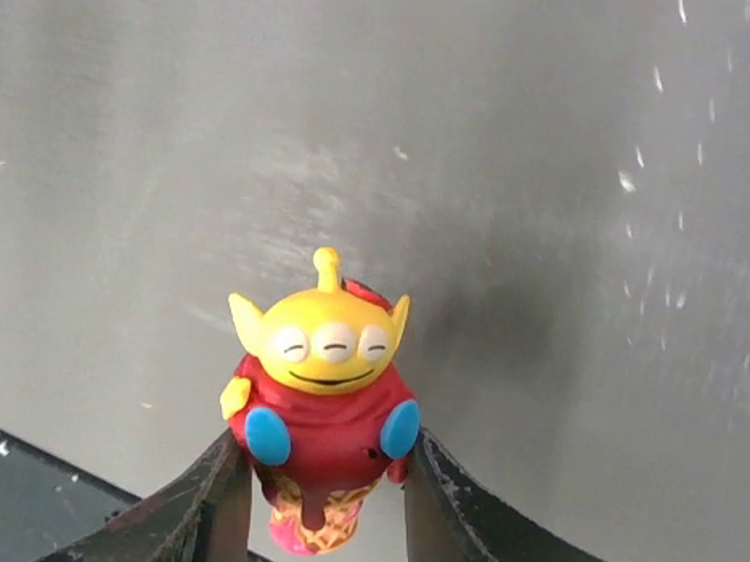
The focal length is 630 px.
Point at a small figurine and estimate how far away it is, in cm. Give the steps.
Location: (318, 405)
Edge pixels: (221, 410), (410, 392)
Size in pixels = √((410 − 221)² + (410 − 392)²) = 190 px
Physical size ≈ 3.8 cm
Distance = focal length × physical size ÷ size in pixels = 630 × 3.8 ÷ 190 = 12.6 cm
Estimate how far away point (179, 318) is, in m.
0.205
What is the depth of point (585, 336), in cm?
15.2
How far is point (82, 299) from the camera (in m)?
0.221
